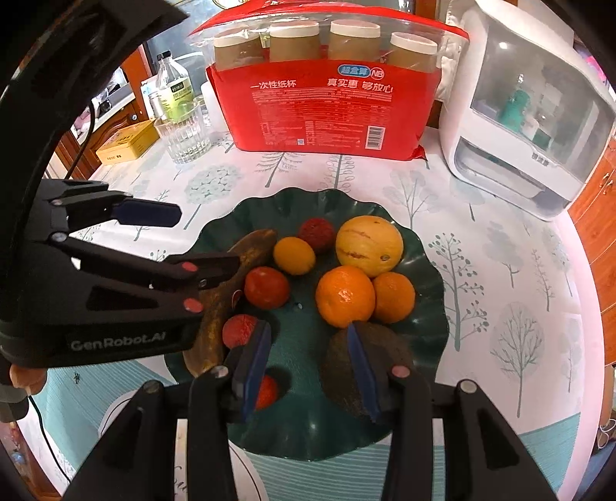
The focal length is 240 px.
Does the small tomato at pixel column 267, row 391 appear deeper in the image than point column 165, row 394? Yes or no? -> yes
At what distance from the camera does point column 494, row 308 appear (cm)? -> Point column 494, row 308 sits about 18.4 centimeters away.
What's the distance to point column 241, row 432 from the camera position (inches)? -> It's 5.2 inches away.
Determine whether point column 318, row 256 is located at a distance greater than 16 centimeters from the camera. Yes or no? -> yes
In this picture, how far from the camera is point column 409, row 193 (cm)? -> Close to 26.3 centimeters.
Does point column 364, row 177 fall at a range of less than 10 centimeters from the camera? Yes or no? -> no
